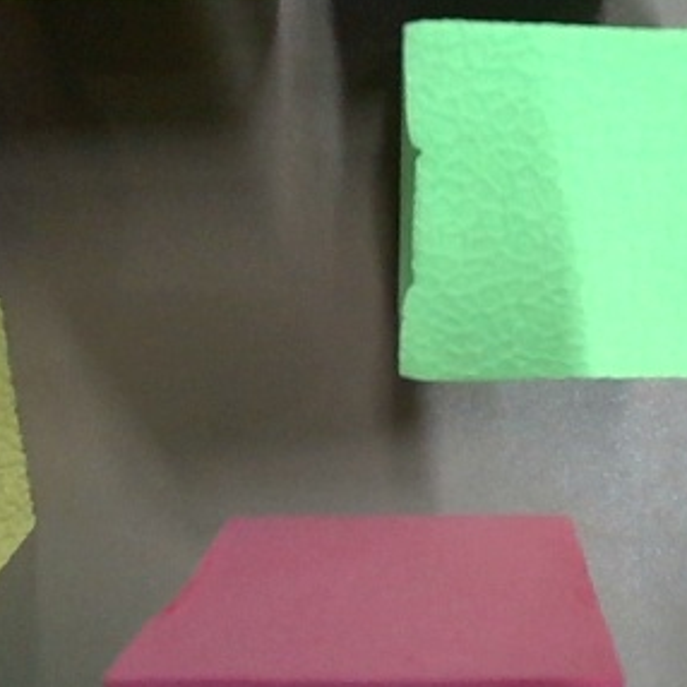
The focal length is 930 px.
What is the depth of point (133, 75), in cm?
20.1
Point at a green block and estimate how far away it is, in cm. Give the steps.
Position in the image: (575, 181)
Opposite edges: (580, 374), (588, 26)
Apparent size = sqrt((588 - 580)**2 + (374 - 26)**2) = 348 px
Real size ~ 5.9 cm
Depth = focal length * real size / apparent size = 930 * 5.9 / 348 = 15.8 cm
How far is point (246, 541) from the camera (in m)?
0.15
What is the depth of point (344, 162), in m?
0.21
